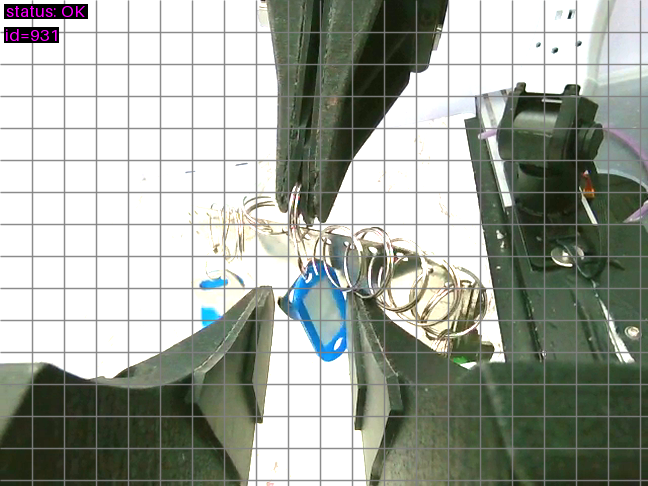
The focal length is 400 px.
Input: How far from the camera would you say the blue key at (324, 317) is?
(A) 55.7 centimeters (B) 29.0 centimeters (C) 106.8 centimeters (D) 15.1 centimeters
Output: D
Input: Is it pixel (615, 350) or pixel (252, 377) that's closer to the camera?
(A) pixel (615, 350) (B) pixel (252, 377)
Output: B
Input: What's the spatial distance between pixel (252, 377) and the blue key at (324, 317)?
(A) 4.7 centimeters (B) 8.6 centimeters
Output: A
